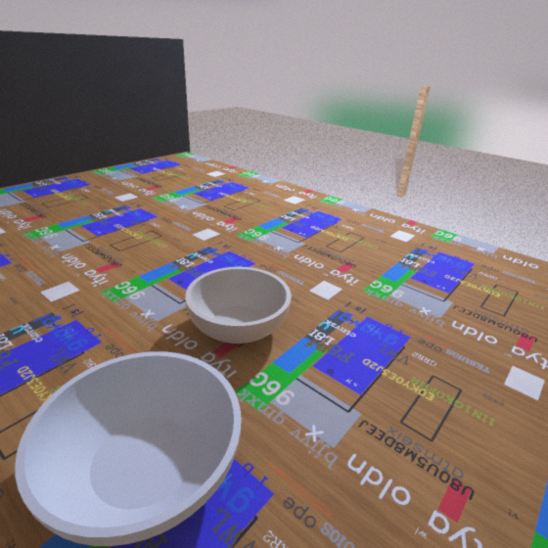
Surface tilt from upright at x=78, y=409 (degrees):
35
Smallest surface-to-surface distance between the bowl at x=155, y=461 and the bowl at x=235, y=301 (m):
0.05
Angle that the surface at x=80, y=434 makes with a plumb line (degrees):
53
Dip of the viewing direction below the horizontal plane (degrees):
31
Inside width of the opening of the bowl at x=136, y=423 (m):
0.13
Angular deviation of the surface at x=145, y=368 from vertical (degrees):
16
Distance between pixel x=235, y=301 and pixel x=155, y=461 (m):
0.20
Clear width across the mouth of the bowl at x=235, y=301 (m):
0.10
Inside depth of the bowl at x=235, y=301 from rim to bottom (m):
0.04
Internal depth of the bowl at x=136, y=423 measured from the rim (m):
0.04
